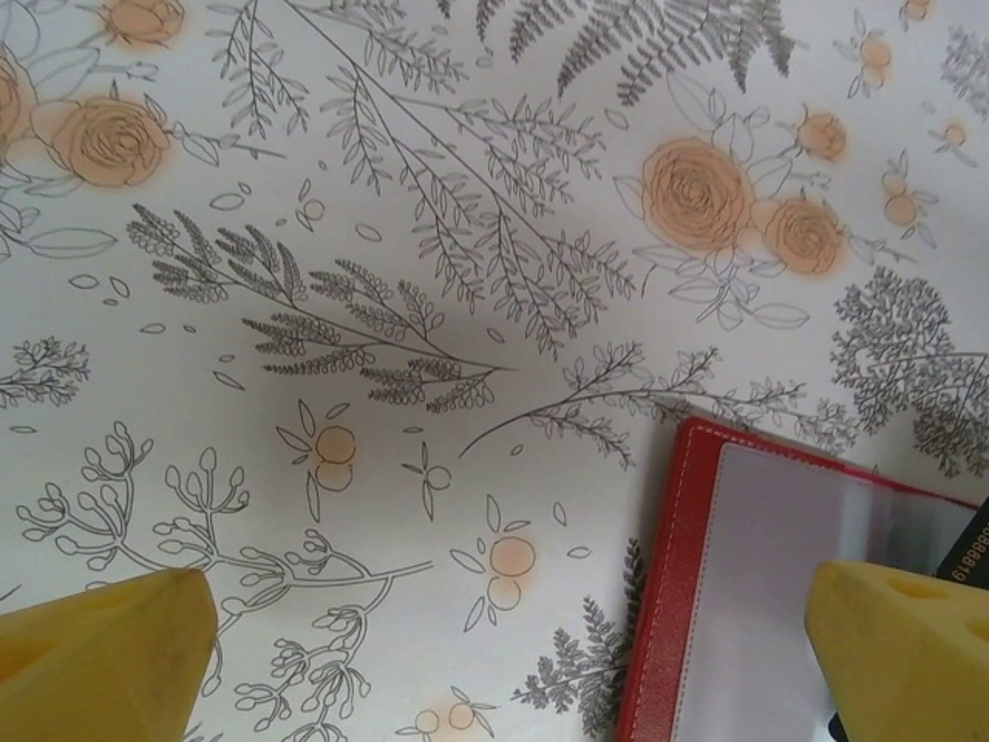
Input: I need to line up with the floral table cover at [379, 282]. How far sideways, in meters? No need to be exact.
Output: left by 0.04 m
Input: Along the approach direction, how far is the floral table cover past the fingertips, in meters? No need to be exact.
Output: 0.10 m
Input: vertical gripper-frame offset to the floral table cover, in meters? No need to be exact.
Output: up by 0.02 m
